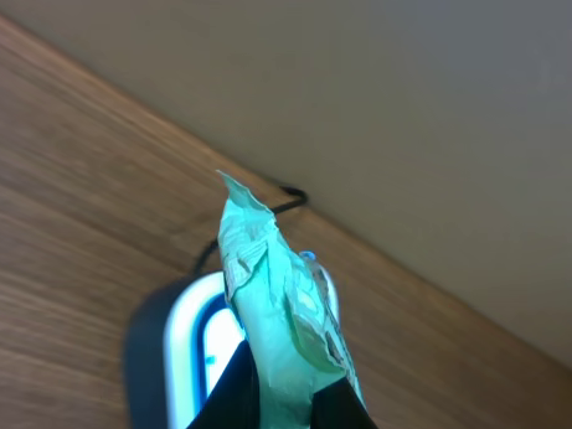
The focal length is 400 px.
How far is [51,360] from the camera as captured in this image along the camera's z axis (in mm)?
190

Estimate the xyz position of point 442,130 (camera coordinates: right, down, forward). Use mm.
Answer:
(99, -53, 253)

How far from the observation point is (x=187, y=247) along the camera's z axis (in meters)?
0.258

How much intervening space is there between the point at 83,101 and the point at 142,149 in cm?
4.5

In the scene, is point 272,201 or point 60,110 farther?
point 272,201

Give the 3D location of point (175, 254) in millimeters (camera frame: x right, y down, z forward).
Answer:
(-69, 25, 251)

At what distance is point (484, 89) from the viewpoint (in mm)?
223

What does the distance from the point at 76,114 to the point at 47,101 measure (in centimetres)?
1.6

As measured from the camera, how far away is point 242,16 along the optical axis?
212 millimetres

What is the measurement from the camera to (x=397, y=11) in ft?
0.642

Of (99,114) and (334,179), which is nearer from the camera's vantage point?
(99,114)

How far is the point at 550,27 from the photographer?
189 mm

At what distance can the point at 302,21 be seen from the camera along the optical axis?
20.8 cm

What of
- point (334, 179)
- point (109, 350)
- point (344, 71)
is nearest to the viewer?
point (109, 350)

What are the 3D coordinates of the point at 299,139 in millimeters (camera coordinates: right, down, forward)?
(10, -52, 281)

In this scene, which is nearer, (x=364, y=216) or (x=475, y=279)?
(x=364, y=216)

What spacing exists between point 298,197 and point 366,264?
9.1 centimetres

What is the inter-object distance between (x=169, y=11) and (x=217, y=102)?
63 mm

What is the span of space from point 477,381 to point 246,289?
41.1 centimetres

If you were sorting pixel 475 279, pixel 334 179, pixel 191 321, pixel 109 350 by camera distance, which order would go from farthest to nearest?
pixel 475 279, pixel 334 179, pixel 109 350, pixel 191 321

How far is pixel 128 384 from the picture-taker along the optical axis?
20.7 cm

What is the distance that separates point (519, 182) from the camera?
279 millimetres

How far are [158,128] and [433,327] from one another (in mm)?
313
